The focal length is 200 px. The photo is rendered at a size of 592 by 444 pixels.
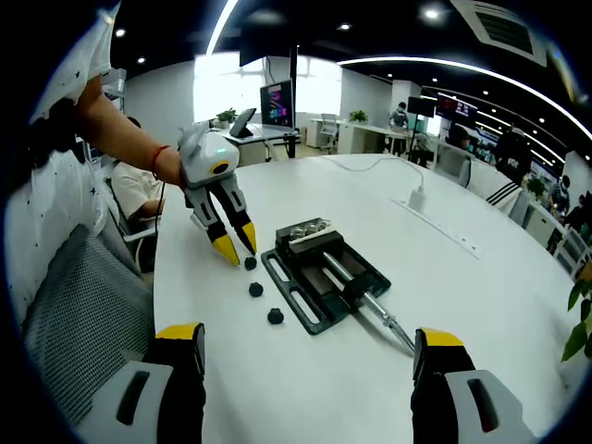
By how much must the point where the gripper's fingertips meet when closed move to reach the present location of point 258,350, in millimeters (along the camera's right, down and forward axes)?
(-53, 62, 55)

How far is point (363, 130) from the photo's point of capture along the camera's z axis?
325.2 centimetres

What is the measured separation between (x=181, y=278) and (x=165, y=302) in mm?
47

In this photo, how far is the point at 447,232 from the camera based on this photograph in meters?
0.384

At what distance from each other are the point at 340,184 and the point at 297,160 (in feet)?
0.942

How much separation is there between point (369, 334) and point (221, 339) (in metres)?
0.170

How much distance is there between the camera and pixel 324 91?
3.853 m

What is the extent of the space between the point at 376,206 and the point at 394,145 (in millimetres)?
3619

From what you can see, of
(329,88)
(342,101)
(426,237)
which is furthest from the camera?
(342,101)

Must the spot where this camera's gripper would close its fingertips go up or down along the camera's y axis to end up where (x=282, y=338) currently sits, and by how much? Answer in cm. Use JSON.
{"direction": "down", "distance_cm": 5.3}

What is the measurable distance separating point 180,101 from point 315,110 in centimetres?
311.5

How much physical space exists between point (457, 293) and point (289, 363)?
0.277 m

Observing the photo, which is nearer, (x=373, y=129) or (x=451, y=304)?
(x=451, y=304)

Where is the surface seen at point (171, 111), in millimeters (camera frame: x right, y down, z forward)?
(-2667, -2475, 2681)

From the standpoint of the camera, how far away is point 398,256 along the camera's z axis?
31.2 centimetres

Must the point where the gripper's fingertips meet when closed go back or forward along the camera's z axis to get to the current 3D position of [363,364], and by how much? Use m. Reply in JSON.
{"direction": "forward", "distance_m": 0.043}

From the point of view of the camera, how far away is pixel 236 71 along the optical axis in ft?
9.426

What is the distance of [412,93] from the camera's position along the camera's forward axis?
11.747ft

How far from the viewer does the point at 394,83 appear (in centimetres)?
377.7

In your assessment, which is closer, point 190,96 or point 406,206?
point 406,206

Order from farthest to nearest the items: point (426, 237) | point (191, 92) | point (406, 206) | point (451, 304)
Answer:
point (191, 92), point (406, 206), point (426, 237), point (451, 304)

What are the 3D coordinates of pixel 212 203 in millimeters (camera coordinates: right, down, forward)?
(-134, -44, 261)

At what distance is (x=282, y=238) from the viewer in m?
0.274

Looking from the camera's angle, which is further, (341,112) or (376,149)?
(341,112)

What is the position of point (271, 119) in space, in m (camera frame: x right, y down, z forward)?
(-0.163, -0.572, 0.850)

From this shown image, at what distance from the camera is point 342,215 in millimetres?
414

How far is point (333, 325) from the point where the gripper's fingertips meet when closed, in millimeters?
99
